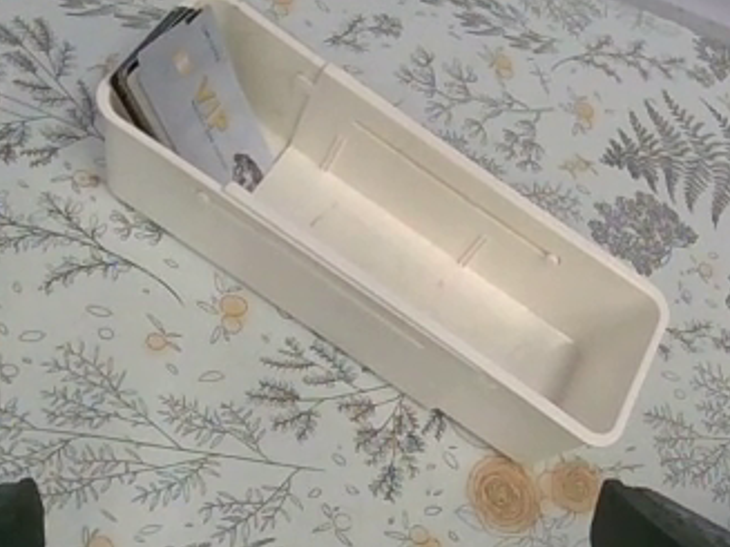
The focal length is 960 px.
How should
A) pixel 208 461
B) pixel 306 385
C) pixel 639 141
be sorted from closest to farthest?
pixel 208 461
pixel 306 385
pixel 639 141

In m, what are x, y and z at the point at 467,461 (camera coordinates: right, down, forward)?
(0.049, 0.091, 0.457)

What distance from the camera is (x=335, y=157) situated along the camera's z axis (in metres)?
0.49

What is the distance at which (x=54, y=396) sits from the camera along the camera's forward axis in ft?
1.32

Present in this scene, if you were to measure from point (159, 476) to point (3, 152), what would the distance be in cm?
17.1

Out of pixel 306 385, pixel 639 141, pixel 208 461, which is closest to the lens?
pixel 208 461

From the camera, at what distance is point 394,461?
0.44 m

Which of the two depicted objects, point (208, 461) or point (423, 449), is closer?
point (208, 461)

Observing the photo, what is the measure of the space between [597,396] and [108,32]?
30.8 centimetres

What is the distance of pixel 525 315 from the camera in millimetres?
506

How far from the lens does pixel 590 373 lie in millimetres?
483

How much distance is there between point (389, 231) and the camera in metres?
0.50

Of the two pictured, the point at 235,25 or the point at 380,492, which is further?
the point at 235,25

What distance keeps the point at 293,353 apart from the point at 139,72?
0.466 ft

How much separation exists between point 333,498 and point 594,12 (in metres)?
0.39

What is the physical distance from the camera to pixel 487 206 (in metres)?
0.47

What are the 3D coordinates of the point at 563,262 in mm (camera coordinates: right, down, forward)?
(96, -4, 474)

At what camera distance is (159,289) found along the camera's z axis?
445mm

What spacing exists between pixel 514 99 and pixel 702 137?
0.14m

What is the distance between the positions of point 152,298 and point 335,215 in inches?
4.18

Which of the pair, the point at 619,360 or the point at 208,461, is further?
the point at 619,360

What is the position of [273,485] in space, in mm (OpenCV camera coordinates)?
(-41, 94, 416)

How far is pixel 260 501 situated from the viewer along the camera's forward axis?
411 millimetres
